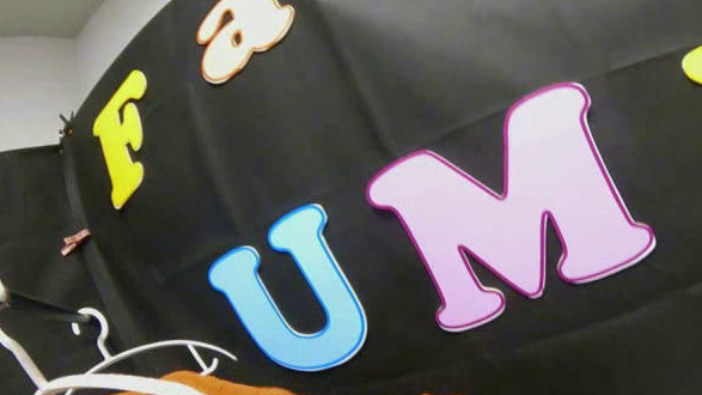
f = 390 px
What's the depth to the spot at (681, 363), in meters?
0.357 m.
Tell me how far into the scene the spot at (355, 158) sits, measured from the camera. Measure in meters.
0.585 m.
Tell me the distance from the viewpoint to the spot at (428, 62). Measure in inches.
Depth: 20.9 in.
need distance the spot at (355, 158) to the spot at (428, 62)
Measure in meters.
Approximately 0.196 m.
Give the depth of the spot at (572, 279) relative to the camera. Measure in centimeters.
Maybe 43.8 cm.
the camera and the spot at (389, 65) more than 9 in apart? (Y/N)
Y
